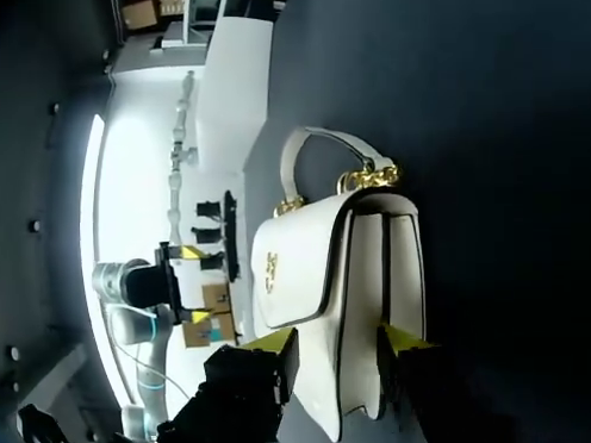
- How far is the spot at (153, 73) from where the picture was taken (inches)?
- approximately 99.9 in
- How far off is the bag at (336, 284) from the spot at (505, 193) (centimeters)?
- approximately 8.4 cm
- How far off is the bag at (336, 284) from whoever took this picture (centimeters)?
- approximately 11.1 cm
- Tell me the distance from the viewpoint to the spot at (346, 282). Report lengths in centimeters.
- approximately 10.8 cm
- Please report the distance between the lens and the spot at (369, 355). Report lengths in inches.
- approximately 4.4 in
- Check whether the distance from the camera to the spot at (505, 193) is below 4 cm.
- nope
